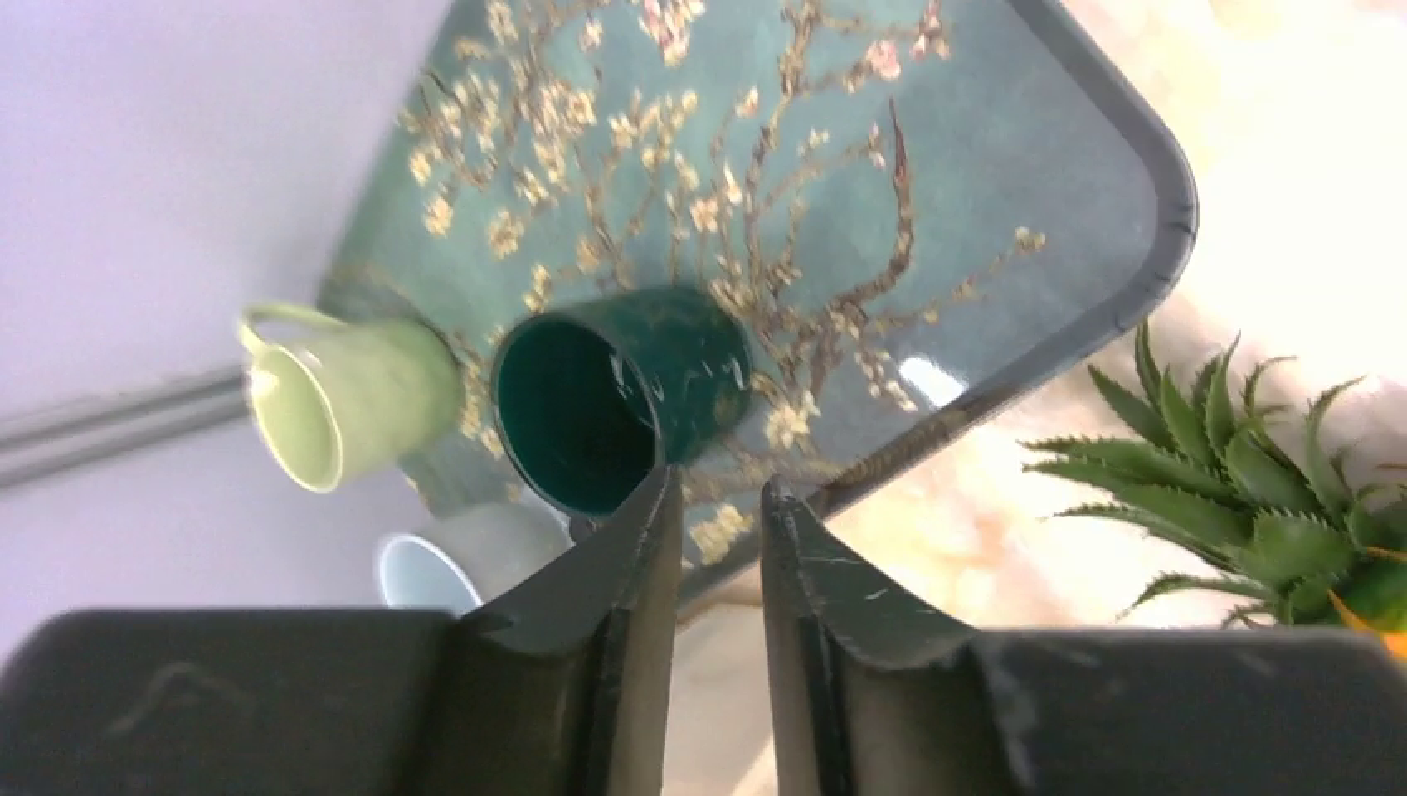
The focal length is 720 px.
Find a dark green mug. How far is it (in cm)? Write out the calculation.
Pixel: (583, 410)
Edge pixels: (509, 455), (725, 312)
Size in the image = √((725 − 509)² + (455 − 312)²) = 259 px
Actual size ≈ 11.4 cm
Distance from the camera = focal length × actual size / size in the image = 720 × 11.4 / 259 = 31.7 cm
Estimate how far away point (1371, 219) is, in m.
0.22
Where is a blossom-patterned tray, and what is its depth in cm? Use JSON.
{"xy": [891, 166], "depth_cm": 27.9}
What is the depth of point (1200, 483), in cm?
20.6
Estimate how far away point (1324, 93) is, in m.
0.21
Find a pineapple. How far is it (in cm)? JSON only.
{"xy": [1268, 514], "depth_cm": 19.4}
